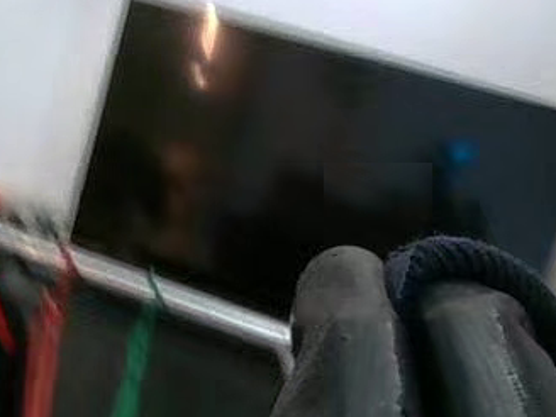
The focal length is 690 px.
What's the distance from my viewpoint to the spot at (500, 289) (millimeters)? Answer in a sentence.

From the lens, the spot at (500, 289) is about 83 millimeters away.

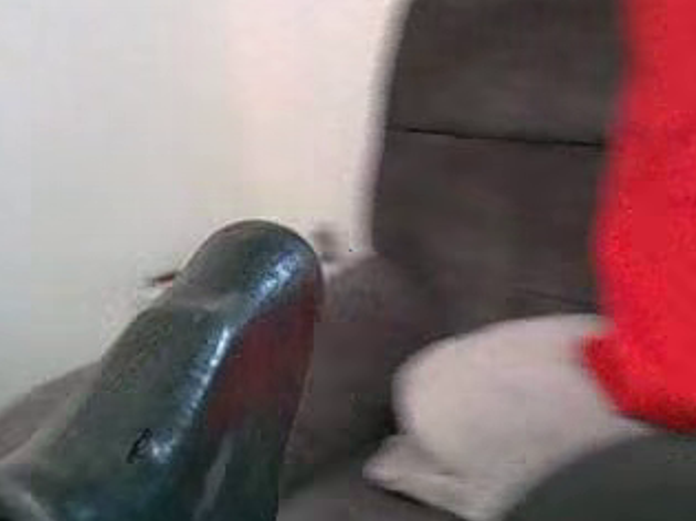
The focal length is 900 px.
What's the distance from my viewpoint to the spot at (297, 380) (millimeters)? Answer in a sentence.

From the lens, the spot at (297, 380) is about 92 millimeters away.

